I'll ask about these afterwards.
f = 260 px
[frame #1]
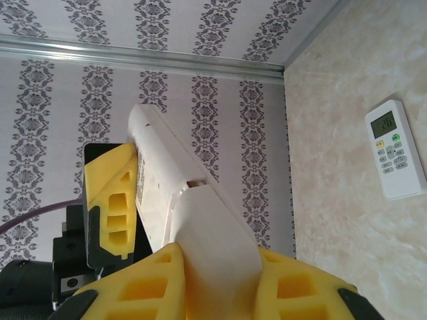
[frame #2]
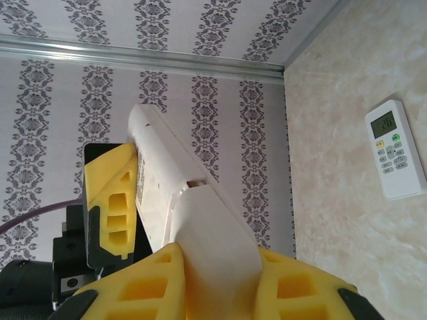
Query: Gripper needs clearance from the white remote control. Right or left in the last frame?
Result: Left.
